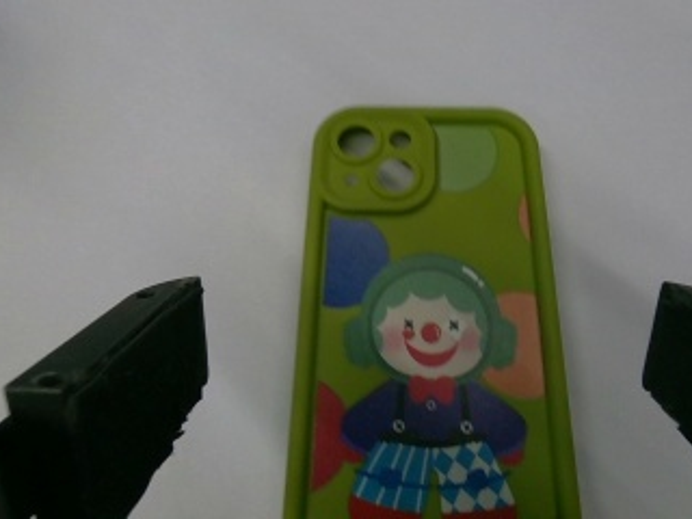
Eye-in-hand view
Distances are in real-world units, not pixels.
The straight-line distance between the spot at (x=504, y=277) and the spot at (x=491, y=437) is 4.6 centimetres.
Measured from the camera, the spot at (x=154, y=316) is 7.6 centimetres away.
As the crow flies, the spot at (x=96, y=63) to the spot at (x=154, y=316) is 17.0 centimetres.
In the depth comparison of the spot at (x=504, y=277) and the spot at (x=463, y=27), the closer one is the spot at (x=504, y=277).
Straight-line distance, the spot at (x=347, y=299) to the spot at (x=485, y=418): 5.2 centimetres.
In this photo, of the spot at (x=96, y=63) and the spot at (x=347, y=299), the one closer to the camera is the spot at (x=347, y=299).
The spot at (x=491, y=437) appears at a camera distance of 12.4 centimetres.
